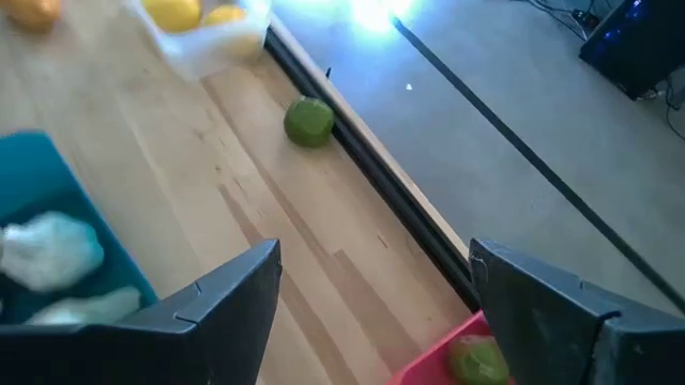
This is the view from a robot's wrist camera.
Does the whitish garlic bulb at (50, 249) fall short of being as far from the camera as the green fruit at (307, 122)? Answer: Yes
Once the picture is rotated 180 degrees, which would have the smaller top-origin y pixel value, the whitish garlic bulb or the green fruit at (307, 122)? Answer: The whitish garlic bulb
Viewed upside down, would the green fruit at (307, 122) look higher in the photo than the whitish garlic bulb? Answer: No
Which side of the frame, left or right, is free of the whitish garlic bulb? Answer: Right
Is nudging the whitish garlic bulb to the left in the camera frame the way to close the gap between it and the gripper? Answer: No
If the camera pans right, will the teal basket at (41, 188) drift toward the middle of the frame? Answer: No
